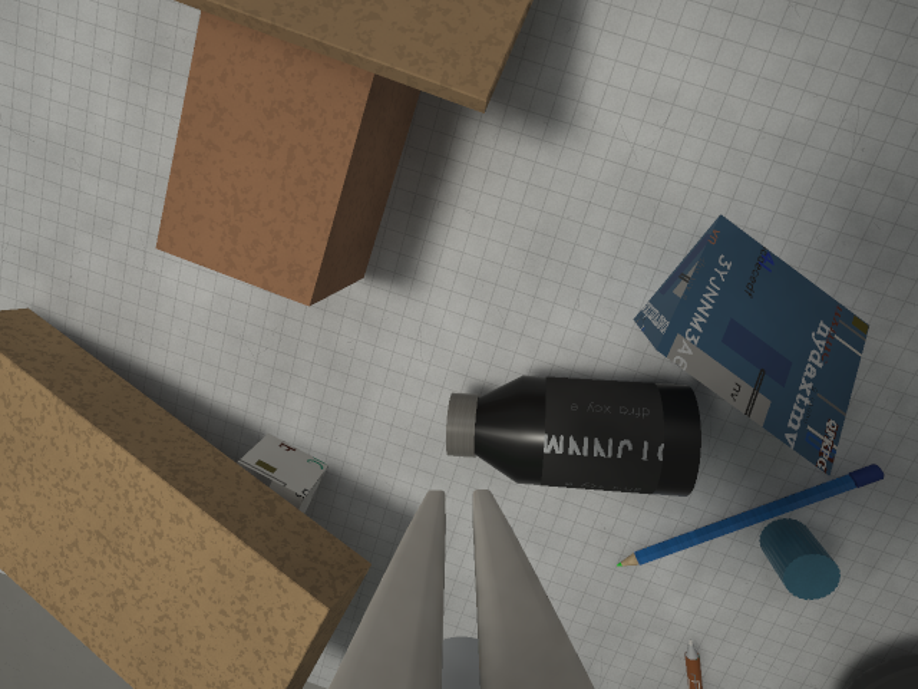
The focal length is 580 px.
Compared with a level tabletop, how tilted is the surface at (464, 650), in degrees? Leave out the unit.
81
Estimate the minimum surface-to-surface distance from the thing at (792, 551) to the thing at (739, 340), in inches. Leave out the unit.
2.1
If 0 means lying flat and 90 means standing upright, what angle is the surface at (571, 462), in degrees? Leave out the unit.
8
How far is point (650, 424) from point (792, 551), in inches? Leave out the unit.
4.1
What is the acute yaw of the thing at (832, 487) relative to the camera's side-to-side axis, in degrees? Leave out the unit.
28
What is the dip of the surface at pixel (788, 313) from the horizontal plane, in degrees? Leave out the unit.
42
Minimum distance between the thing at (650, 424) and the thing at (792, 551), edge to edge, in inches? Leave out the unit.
2.4
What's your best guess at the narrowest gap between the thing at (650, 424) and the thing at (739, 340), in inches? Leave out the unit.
0.3
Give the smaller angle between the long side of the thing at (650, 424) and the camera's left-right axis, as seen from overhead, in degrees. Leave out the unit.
1
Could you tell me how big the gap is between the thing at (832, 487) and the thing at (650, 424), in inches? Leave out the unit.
1.6
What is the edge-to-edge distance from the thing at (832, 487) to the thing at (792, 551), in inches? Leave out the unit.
0.2
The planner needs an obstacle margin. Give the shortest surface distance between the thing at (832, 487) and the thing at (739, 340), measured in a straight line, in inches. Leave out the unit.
1.5
